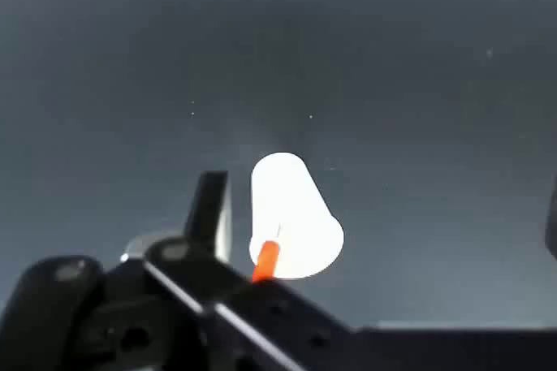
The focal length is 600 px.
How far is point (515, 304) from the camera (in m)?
0.87
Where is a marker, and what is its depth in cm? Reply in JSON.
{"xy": [266, 261], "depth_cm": 55.9}
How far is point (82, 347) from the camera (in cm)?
9.8
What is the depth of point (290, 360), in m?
0.08
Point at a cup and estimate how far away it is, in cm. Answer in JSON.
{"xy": [291, 198], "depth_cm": 57.8}
